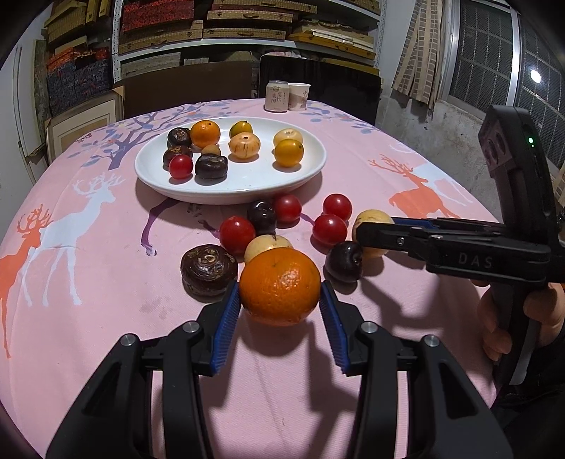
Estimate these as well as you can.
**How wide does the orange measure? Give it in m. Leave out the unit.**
0.044

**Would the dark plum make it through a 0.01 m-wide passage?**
no

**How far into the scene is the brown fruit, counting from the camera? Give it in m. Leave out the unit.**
0.142

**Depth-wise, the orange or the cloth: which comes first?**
orange

